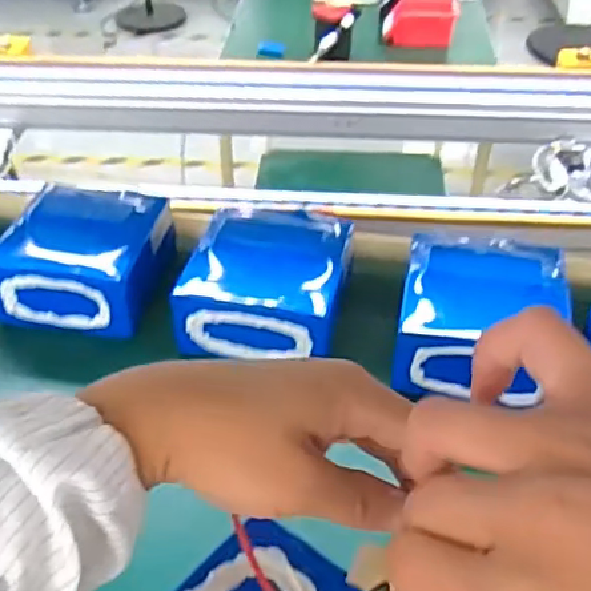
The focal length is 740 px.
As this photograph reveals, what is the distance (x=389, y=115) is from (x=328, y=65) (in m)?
0.167

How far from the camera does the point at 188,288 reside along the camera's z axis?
0.651m

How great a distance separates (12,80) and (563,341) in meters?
1.533

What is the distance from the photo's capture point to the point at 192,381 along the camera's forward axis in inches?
10.93

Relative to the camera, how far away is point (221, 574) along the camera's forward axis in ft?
1.186

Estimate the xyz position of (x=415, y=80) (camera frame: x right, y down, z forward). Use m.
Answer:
(0.241, -0.430, 1.513)

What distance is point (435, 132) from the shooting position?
62.22 inches

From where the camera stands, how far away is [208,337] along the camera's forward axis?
26.16 inches

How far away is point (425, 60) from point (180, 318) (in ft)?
3.595

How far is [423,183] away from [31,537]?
2081 mm

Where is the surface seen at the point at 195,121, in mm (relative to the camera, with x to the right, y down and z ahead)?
(-220, -379, 1634)

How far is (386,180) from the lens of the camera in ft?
7.378

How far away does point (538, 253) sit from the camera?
25.48 inches

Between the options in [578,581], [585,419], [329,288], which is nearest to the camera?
[578,581]

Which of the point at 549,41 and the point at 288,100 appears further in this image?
the point at 549,41

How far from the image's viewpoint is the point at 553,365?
0.705ft

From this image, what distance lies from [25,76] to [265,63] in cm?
49.4

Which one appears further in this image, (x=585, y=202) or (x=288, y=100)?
(x=288, y=100)

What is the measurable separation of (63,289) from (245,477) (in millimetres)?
449

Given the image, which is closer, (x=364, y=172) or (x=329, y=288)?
(x=329, y=288)

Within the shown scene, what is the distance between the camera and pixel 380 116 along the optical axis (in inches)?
62.37

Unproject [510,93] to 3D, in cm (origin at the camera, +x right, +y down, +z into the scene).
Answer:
(41.1, -38.5, 145.0)

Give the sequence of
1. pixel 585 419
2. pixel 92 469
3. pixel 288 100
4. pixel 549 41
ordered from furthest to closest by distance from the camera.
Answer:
pixel 549 41 → pixel 288 100 → pixel 92 469 → pixel 585 419
